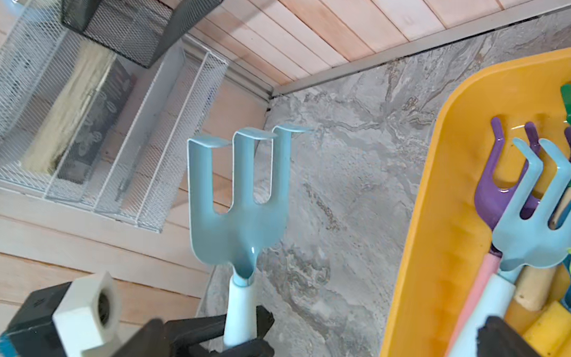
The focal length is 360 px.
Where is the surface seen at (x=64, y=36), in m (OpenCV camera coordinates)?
(-0.332, -0.204, 0.570)

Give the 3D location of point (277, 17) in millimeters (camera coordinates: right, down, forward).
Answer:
(-11, -247, 565)

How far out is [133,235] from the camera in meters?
0.73

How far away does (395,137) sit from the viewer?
0.45 meters

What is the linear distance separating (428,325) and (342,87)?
0.41m

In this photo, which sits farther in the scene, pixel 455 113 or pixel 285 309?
pixel 285 309

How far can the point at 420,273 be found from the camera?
282 millimetres

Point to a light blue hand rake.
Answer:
(240, 208)

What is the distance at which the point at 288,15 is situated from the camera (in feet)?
1.80

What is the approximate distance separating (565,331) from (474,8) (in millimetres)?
345

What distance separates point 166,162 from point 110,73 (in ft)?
0.55

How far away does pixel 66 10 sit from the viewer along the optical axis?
19.47 inches

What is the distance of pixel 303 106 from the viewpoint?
2.250ft

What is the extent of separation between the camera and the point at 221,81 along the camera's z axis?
75.0 cm

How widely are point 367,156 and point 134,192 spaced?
1.402 ft

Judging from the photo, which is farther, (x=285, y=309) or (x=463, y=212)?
(x=285, y=309)

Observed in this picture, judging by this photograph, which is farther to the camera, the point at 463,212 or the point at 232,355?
the point at 463,212

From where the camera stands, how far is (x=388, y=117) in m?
0.47
